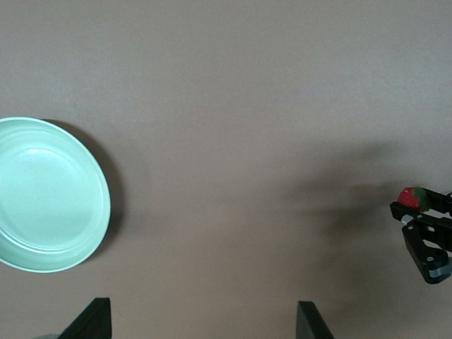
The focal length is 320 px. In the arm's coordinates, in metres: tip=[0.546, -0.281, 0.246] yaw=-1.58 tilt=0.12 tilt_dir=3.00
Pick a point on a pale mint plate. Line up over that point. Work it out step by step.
Pale mint plate: pixel (36, 205)
Going straight down, the gripper lands at: (218, 206)
Offset right in the picture ~ -0.239 m
Offset up in the picture ~ 0.006 m
Picture right, in the arm's axes = (cos(yaw), sin(yaw)) = (cos(-1.58), sin(-1.58)) = (-0.009, -1.000)
Picture up, in the arm's axes = (-sin(yaw), cos(yaw)) = (1.000, -0.009)
Move = offset right * picture right + offset up * picture up = -0.239 * (-0.009, -1.000) + 0.006 * (1.000, -0.009) = (0.008, 0.239) m
Goal = tip + move = (0.546, -0.281) + (0.008, 0.239) = (0.554, -0.042) m
Distance to move = sqrt(0.008**2 + 0.239**2) = 0.239 m
Lined up already (within 0.02 m)? 0.239 >= 0.02, so no
